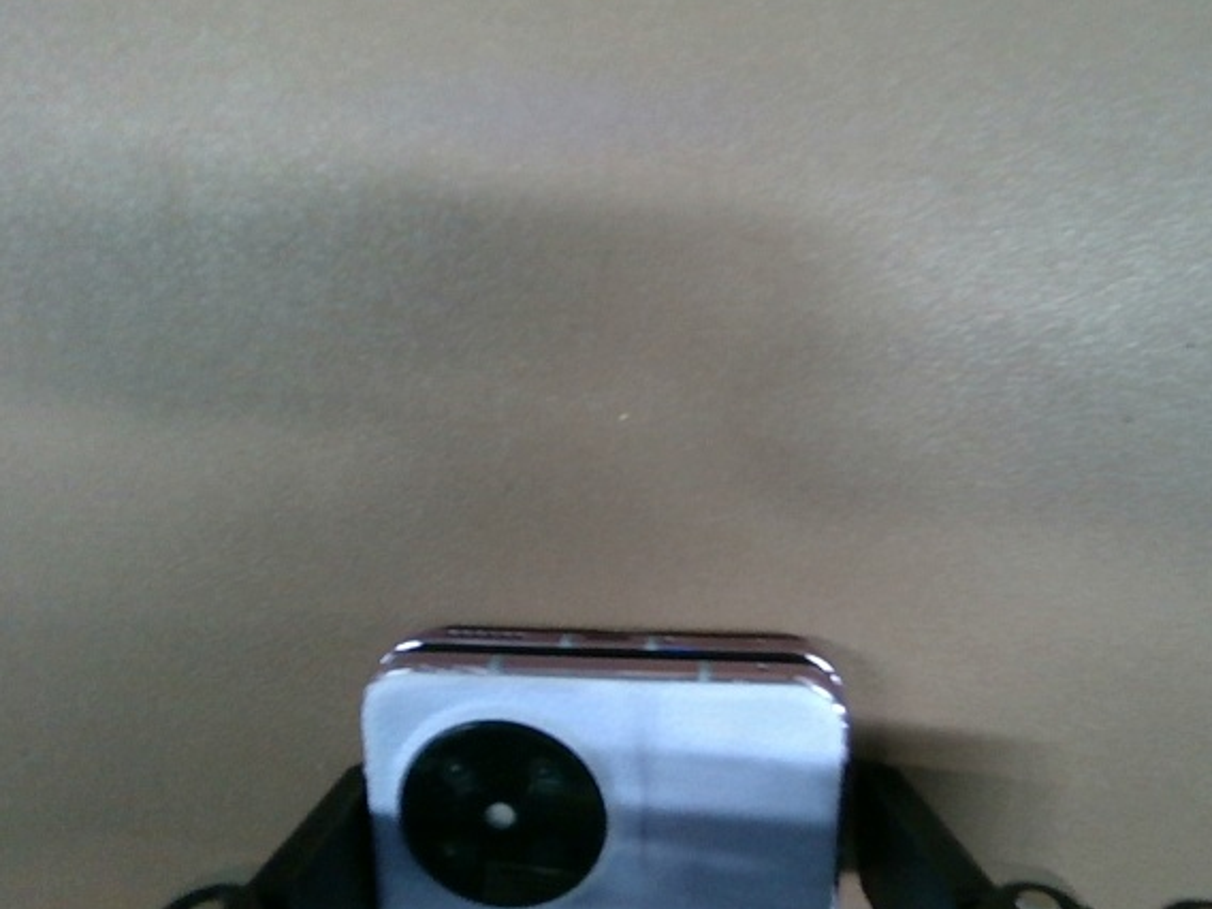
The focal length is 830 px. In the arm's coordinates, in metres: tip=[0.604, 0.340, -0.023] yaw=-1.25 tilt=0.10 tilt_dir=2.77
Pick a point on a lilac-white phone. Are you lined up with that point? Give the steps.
Lilac-white phone: pixel (641, 814)
Going straight down, the gripper lands at: (633, 775)
Offset right in the image ≈ 0.006 m
Offset up in the image ≈ 0.015 m, ignoring height (the point only appears below the landing spot because of the viewpoint)
Image right, in the arm's axes = (cos(yaw), sin(yaw)) = (cos(-1.25), sin(-1.25)) = (0.315, -0.949)
Image up, in the arm's axes = (-sin(yaw), cos(yaw)) = (0.949, 0.315)
Move = offset right * image right + offset up * image up = 0.006 * (0.315, -0.949) + 0.015 * (0.949, 0.315) = (0.016, -0.001) m
New position = tip + move = (0.604, 0.340) + (0.016, -0.001) = (0.620, 0.339) m
Length of the move = sqrt(0.016^2 + (-0.001)^2) = 0.016 m
Lined up (within 0.02 m)? 0.016 < 0.02, so yes
